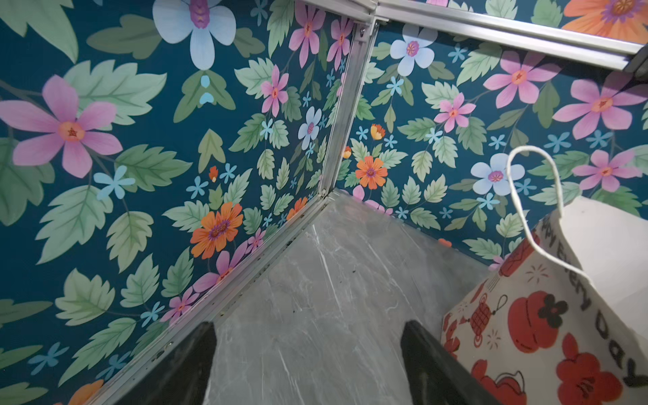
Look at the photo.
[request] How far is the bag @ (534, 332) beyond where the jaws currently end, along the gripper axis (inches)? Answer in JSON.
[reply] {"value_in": 2.6}
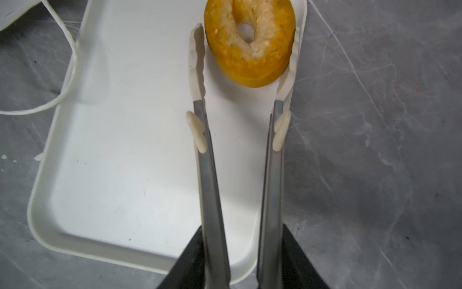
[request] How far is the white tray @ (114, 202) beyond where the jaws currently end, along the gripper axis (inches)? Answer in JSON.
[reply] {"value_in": 2.3}
